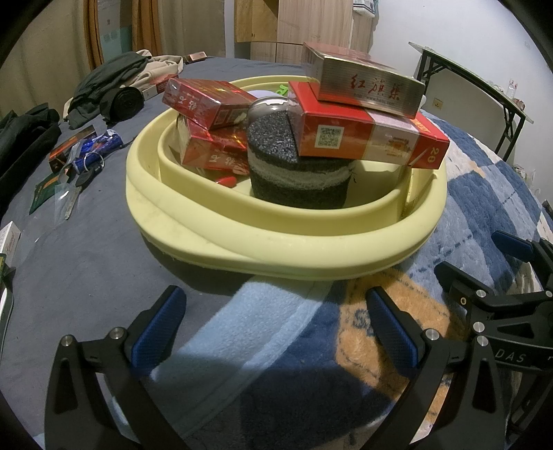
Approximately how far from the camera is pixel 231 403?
0.07 m

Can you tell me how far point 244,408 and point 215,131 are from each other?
15.2 cm

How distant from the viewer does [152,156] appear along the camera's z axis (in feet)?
0.46

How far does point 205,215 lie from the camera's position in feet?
0.27

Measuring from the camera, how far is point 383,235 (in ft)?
0.26

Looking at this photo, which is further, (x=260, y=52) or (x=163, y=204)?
(x=260, y=52)

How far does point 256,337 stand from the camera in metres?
0.08

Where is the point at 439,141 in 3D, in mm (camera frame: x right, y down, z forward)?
(84, -45, 79)

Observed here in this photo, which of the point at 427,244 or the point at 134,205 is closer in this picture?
the point at 134,205

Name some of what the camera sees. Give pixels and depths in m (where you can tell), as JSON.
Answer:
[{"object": "metal can", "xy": [268, 106]}, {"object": "dark round sponge block", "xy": [297, 180], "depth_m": 0.101}, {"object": "pale yellow basin", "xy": [277, 249], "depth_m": 0.076}, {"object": "red carton", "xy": [366, 135], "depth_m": 0.081}, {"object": "silver carton", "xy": [366, 83], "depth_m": 0.072}]

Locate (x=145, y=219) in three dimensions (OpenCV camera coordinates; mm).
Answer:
(-62, -5, 88)

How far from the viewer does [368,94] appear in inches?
3.00

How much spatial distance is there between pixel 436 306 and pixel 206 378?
5.02 inches

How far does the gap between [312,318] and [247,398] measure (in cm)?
4.9

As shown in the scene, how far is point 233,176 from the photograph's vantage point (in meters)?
0.14

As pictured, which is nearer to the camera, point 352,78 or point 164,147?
point 352,78

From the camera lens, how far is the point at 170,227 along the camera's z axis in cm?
8.6

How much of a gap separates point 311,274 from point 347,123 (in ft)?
0.20
